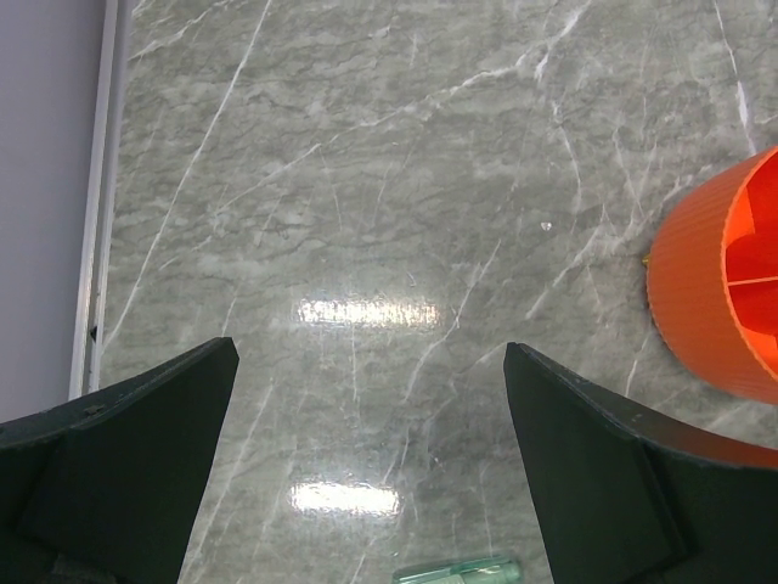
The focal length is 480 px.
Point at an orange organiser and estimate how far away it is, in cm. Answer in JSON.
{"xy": [714, 250], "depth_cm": 23.4}
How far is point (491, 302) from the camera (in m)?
0.333
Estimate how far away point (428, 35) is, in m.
0.358
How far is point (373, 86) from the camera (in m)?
0.356
